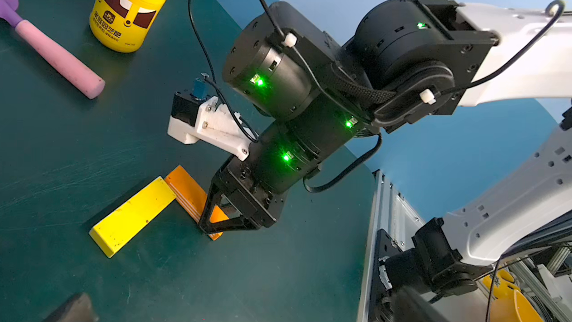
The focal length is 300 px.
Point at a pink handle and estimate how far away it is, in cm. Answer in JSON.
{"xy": [65, 63], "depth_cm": 31.6}
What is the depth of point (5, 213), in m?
0.233
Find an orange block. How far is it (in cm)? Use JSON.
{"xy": [189, 193], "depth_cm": 33.2}
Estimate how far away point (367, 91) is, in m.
0.205
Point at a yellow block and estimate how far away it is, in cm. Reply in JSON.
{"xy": [135, 214], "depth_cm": 28.2}
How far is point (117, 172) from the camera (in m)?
0.307
